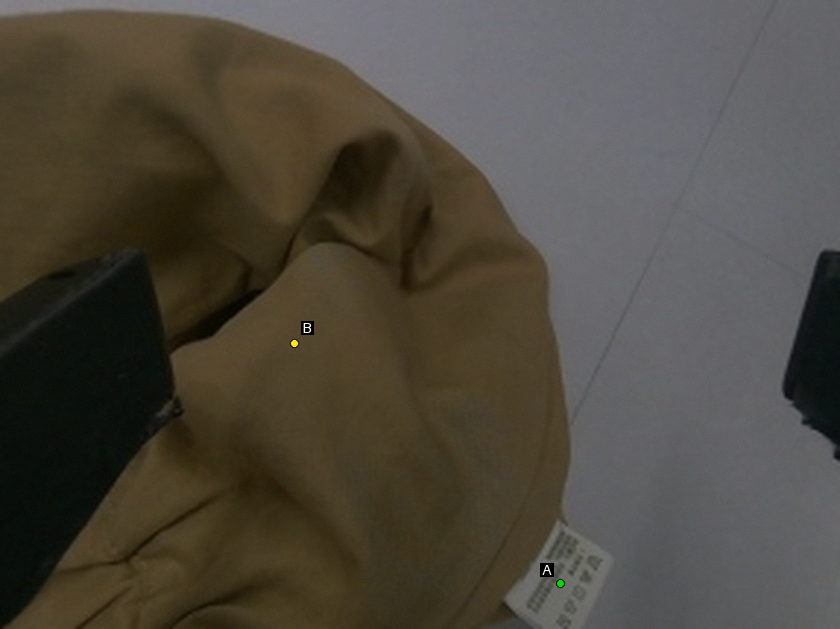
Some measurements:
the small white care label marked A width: 0.6in.
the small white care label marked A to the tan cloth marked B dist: 3.2in.
